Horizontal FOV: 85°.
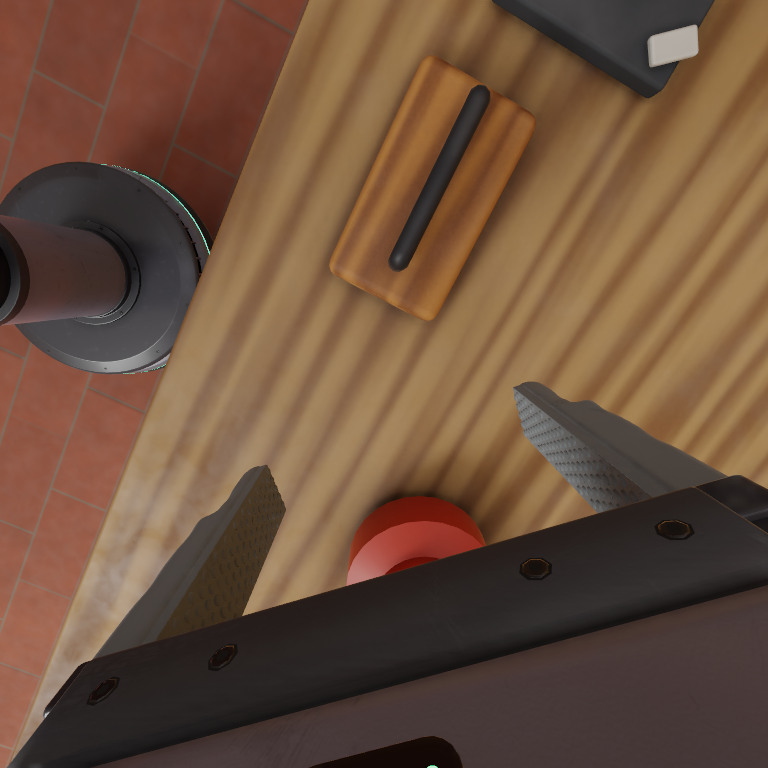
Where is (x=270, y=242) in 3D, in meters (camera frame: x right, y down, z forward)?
(-0.079, -0.098, 0.289)

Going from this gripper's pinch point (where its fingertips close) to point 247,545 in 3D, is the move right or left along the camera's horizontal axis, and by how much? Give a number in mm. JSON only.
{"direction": "left", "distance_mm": 52}

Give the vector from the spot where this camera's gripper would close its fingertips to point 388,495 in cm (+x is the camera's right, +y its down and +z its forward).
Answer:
(-0.1, 6.0, 15.1)

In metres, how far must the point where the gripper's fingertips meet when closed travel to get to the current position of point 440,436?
0.146

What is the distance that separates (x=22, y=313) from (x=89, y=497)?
32.75 inches

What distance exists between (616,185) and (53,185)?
3.131 ft

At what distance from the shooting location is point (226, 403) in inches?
12.42

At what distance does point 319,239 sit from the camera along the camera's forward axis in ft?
0.948

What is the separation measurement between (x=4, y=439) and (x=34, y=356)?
271 millimetres

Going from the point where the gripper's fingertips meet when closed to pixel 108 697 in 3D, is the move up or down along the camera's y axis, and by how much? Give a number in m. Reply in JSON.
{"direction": "down", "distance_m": 0.020}

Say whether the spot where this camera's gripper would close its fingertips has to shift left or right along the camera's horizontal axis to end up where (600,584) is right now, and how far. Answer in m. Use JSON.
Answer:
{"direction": "right", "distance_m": 0.024}

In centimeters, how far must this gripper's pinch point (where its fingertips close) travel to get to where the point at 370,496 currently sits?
16.4

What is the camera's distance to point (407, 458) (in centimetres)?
32.7

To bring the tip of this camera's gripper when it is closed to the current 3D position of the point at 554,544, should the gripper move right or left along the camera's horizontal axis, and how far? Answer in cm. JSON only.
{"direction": "right", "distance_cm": 2.2}

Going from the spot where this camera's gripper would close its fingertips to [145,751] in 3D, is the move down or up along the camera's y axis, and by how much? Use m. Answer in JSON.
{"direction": "down", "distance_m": 0.020}

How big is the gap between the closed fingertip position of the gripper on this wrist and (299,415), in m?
0.152

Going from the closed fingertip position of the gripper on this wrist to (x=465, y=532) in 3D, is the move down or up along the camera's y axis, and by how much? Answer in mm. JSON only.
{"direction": "down", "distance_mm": 75}

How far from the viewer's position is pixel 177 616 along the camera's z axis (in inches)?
4.01

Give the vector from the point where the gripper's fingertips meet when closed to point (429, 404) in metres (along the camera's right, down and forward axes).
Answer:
(0.030, -0.014, 0.134)

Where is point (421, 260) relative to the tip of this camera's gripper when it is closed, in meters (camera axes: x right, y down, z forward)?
(0.019, -0.108, 0.083)
